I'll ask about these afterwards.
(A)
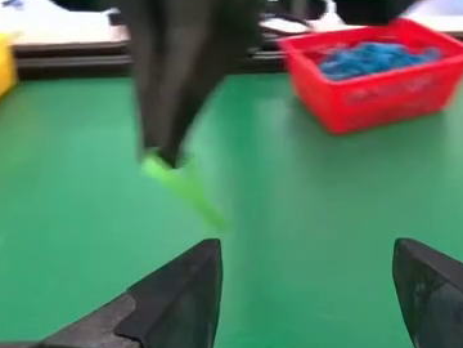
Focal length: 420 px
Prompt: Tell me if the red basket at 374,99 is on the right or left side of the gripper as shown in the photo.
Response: Right.

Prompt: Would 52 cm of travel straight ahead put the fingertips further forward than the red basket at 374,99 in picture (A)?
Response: Yes.

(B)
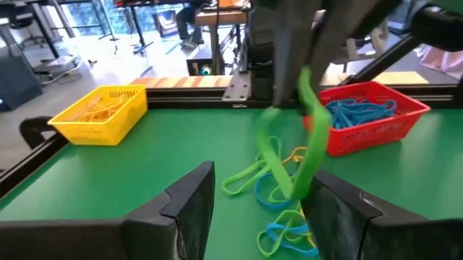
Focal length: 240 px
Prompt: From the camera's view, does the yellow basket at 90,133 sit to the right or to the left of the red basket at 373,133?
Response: Left.

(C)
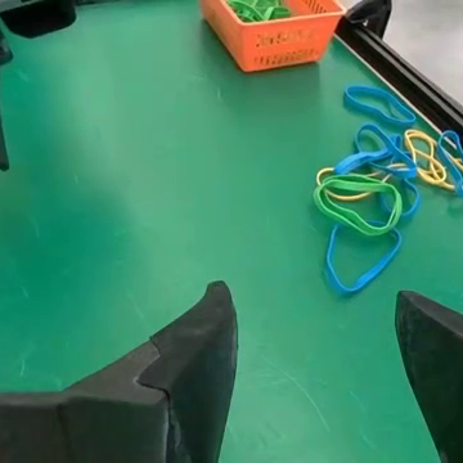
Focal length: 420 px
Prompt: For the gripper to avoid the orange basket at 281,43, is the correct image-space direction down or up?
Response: Down.

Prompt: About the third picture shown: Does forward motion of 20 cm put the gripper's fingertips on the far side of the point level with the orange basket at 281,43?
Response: No.

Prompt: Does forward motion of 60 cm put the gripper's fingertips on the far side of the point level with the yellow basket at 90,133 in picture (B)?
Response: Yes.

